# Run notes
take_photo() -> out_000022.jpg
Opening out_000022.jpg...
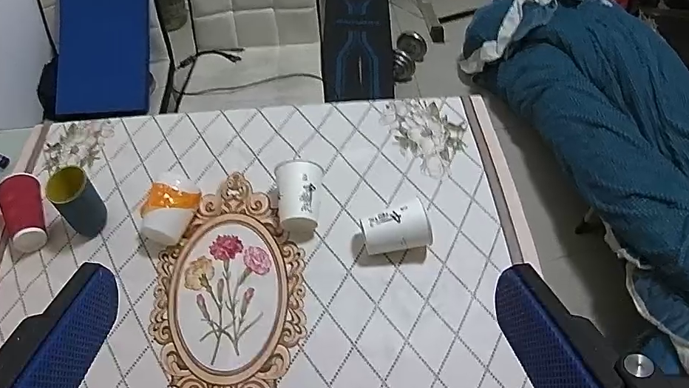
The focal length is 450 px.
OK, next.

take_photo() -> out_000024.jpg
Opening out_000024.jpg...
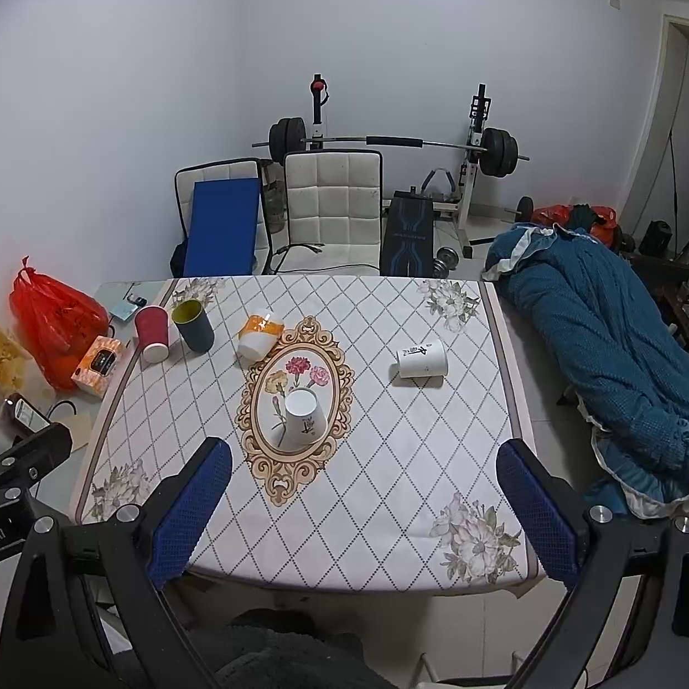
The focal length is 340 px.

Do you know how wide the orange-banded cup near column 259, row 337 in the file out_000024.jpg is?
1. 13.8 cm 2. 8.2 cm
2.
